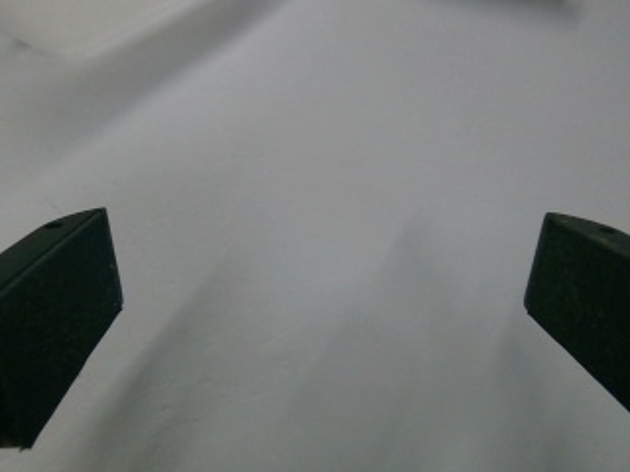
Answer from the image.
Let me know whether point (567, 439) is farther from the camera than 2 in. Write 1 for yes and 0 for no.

1

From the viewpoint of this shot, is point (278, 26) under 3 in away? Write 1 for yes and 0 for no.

0

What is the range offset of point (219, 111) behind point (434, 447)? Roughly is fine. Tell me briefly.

Depth difference is 2 in.

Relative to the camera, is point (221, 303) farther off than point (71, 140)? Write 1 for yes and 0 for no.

0

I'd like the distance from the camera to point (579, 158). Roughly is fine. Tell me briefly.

6 in.

